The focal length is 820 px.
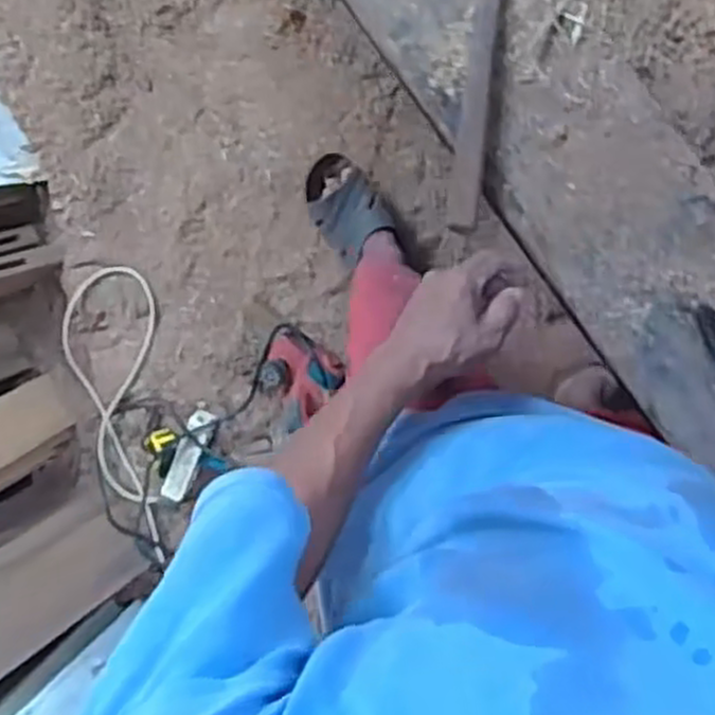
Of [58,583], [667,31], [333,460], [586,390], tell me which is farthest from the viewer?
[58,583]

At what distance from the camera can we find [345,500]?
0.576m

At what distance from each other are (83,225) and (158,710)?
1.255 metres

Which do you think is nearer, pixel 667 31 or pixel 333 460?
pixel 333 460

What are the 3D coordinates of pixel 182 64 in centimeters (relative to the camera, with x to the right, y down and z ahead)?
(-31.5, -53.2, 143.0)

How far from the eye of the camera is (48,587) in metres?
1.478

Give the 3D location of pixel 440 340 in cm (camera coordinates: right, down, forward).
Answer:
(6.4, -1.6, 62.3)

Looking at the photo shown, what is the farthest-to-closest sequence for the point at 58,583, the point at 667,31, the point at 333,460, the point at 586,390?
the point at 58,583
the point at 586,390
the point at 667,31
the point at 333,460

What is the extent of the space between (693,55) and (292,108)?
0.666 m

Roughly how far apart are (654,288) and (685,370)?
0.266ft

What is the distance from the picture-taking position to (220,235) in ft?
4.716

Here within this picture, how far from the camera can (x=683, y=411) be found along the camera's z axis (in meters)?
0.753

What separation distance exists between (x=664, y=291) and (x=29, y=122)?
1.153 meters

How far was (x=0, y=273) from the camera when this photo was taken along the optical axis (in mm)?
1396

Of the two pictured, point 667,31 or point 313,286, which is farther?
point 313,286

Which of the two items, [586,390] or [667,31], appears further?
[586,390]

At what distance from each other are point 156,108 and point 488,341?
40.70 inches

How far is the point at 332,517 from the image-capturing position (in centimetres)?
57.0

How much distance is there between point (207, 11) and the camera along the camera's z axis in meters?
1.409

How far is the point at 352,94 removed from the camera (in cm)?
133.3

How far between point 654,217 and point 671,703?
52.1 centimetres

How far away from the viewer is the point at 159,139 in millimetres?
1444

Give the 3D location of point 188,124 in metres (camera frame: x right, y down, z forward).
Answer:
(-0.304, -0.424, 1.443)
